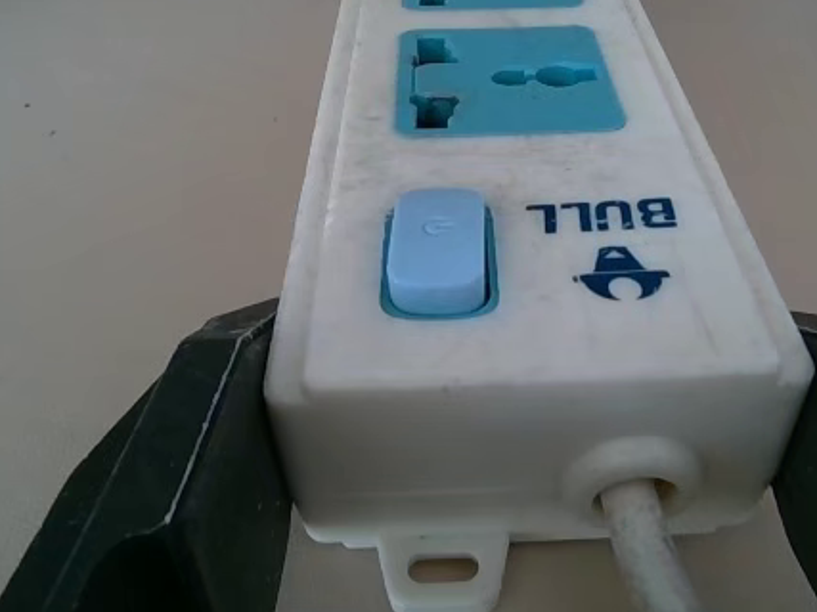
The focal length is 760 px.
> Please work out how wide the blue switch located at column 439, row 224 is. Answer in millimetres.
11 millimetres
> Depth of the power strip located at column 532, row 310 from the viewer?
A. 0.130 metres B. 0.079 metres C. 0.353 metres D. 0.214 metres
B.
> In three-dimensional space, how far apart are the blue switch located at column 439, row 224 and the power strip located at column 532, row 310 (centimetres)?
1.4 centimetres
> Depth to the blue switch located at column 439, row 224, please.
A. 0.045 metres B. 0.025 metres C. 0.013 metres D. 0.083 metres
D.
